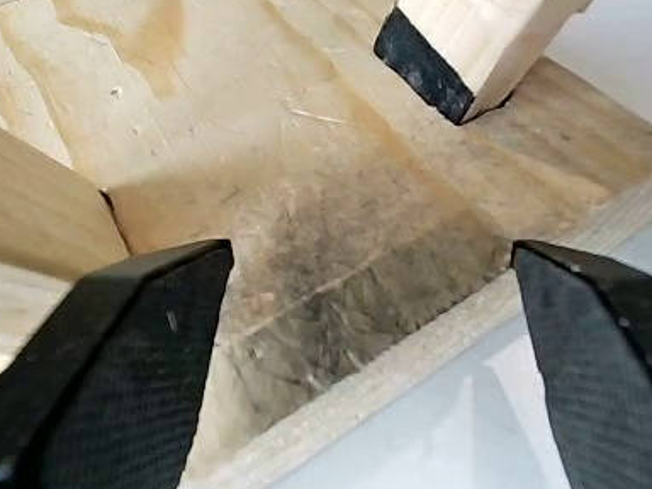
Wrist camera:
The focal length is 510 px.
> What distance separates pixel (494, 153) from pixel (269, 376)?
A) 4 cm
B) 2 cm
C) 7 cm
C)
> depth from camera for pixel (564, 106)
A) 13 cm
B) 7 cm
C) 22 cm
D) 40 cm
A)
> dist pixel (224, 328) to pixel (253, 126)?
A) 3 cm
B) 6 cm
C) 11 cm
B)
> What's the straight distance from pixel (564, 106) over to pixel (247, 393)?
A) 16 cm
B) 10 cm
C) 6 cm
B)
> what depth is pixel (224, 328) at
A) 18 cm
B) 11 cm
B)
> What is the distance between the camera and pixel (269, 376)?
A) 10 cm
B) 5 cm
A)
